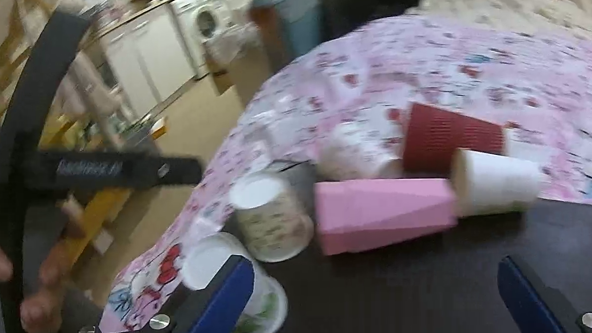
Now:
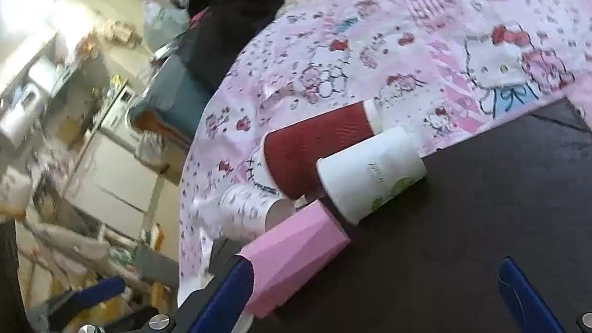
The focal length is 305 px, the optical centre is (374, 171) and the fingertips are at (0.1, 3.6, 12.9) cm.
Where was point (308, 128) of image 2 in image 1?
[456, 119]
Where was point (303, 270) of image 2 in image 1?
[403, 230]
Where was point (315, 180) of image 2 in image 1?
[446, 163]
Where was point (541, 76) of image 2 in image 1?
out of view
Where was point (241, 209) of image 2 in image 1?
[355, 146]
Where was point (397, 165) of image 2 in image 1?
[524, 188]
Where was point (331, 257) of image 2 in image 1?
[427, 233]
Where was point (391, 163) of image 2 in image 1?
[521, 184]
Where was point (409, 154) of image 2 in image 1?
[535, 187]
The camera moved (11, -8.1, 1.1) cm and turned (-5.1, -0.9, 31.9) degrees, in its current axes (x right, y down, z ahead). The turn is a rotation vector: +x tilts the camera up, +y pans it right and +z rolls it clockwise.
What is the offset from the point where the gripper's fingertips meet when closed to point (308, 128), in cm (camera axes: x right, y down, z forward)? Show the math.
Match in image 1: (456, 119)
Lens distortion: small
Without the rotation = (456, 119) rotated by (5.1, 0.9, -31.9) degrees = (414, 53)
Shift in x = 414 − 308 = 106 px
Pixels from centre = 414 − 374 = 40 px
Depth = (focal length × move right − pixels from centre × move ahead) / shift = (305 × 11 − 40 × 1.1) / 106 = (3355 − 44) / 106 = 3311 / 106 = 31.2 cm
Right of the camera ≈ -6.9 cm
Down from the camera ≈ -4.5 cm
From the fingertips = (right, down, depth) − fingertips = (-6.9, -4.5, 31.2) − (0.1, 3.6, 12.9) = (-7.0, -8.1, 18.3) cm
Between the fingers? no
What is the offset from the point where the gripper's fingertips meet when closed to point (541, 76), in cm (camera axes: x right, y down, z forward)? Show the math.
Match in image 1: out of view, so can't triangulate
Depth ≈ 26.8 cm
Right of the camera ≈ 17.2 cm
Down from the camera ≈ -9.8 cm
From the fingertips = (right, down, depth) − fingertips = (17.2, -9.8, 26.8) − (0.1, 3.6, 12.9) = (17.1, -13.4, 13.9) cm
Between the fingers? no
